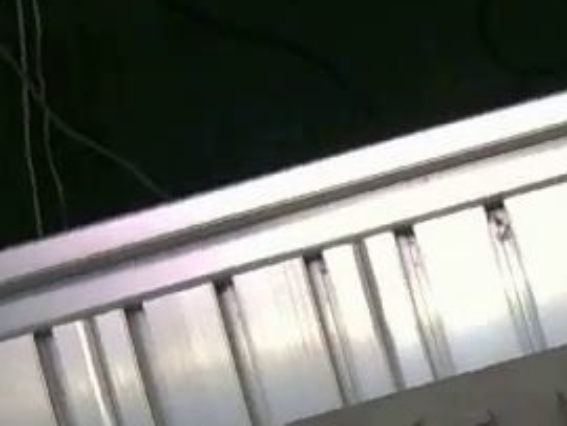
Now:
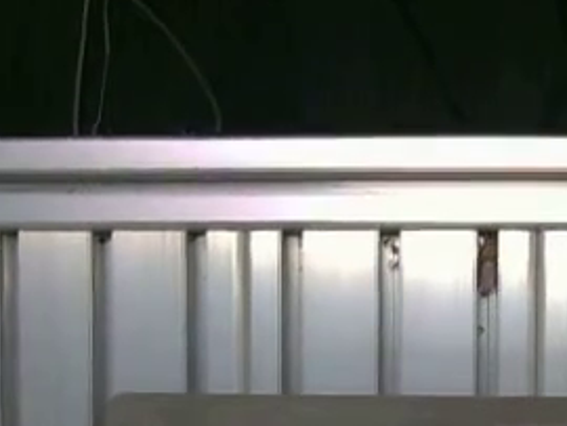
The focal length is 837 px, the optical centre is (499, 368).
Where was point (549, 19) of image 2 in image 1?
[474, 46]
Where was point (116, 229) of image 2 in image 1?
[235, 274]
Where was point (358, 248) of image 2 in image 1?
[468, 229]
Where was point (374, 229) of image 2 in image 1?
[479, 206]
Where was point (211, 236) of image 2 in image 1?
[327, 255]
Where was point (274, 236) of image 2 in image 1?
[387, 238]
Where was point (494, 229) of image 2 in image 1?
out of view
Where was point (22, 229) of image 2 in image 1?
[145, 300]
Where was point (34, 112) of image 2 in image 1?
hidden
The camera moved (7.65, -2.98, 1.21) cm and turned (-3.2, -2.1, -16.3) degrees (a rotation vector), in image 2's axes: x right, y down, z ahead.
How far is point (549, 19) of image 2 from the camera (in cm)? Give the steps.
Match in image 1: (474, 46)
Lens distortion: small
Without the rotation = (474, 46) rotated by (3.2, 2.1, 16.3) degrees = (604, 2)
Disparity in x = 604 - 549 = 55 px
Pixels from centre = 604 - 499 = 105 px
Depth = (focal length * move right - pixels from centre * move ahead) / disparity = (837 * 7.65 - 105 * 1.21) / 55 = (6403.05 - 127.05) / 55 = 6276 / 55 = 114.1 cm
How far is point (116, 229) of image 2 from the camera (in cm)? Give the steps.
Match in image 1: (235, 274)
Lens distortion: small
Without the rotation = (235, 274) rotated by (3.2, 2.1, 16.3) degrees = (309, 162)
Disparity in x = 309 - 116 = 193 px
Pixels from centre = 309 - 499 = -190 px
Depth = (focal length * move right - pixels from centre * move ahead) / disparity = (837 * 7.65 - (-190) * 1.21) / 193 = (6403.05 - (-229.9)) / 193 = 6632.95 / 193 = 34.4 cm
